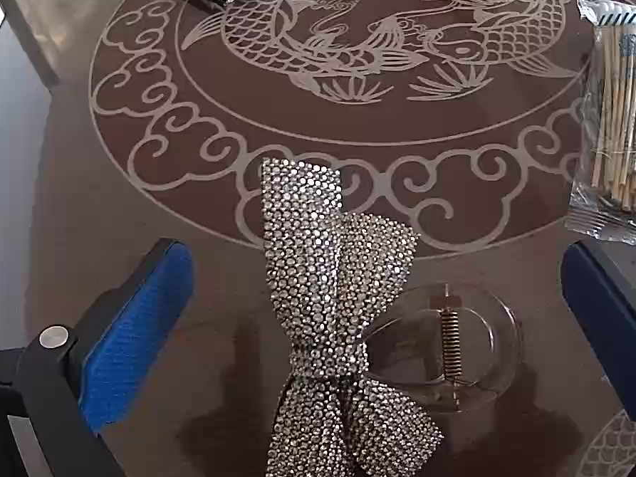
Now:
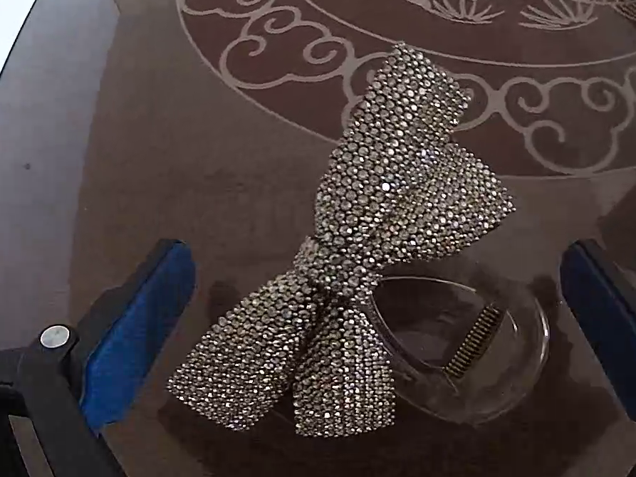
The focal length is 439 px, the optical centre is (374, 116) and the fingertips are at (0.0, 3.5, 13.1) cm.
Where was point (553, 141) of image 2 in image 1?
[440, 219]
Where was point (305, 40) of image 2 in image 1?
[202, 137]
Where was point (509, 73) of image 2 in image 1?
[396, 153]
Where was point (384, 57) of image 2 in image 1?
[274, 151]
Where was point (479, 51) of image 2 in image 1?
[366, 133]
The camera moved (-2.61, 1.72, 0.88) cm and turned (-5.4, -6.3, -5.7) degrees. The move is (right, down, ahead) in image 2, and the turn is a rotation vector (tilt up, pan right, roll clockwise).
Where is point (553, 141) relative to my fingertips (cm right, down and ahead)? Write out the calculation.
In image 1: (440, 219)
Lens distortion: too large to triangulate
Depth ≈ 15.0 cm
Right of the camera ≈ 6.5 cm
Down from the camera ≈ 0.9 cm
From the fingertips = (right, down, depth) − fingertips = (6.5, 0.9, 15.0) − (0.0, 3.5, 13.1) = (6.5, -2.6, 1.9) cm
Between the fingers? no
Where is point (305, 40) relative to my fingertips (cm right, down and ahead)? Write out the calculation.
In image 1: (202, 137)
Lens distortion: too large to triangulate
Depth ≈ 18.4 cm
Right of the camera = (x − centre x) × depth ÷ focal length = (305 − 374) × 18.4 ÷ 439 = -2.9 cm
Down from the camera = (y − centre y) × depth ÷ focal length = (40 − 116) × 18.4 ÷ 439 = -3.2 cm
From the fingertips = (right, down, depth) − fingertips = (-2.9, -3.2, 18.4) − (0.0, 3.5, 13.1) = (-2.9, -6.7, 5.3) cm
Between the fingers? no
